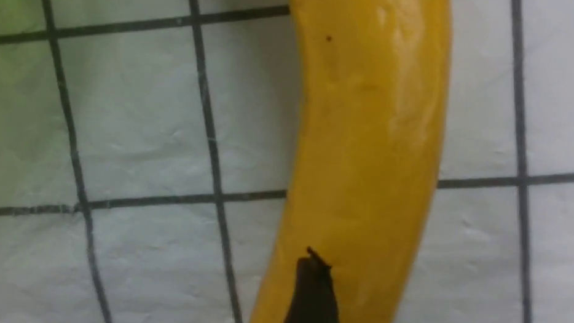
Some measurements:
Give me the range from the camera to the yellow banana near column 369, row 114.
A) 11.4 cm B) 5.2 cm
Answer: A
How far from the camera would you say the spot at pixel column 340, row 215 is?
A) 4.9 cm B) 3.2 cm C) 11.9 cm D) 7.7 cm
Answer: C
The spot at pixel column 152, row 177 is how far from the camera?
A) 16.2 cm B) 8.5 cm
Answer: A
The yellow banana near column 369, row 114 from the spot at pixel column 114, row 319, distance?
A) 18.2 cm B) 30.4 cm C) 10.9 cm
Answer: C
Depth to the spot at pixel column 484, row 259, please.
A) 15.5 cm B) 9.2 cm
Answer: A
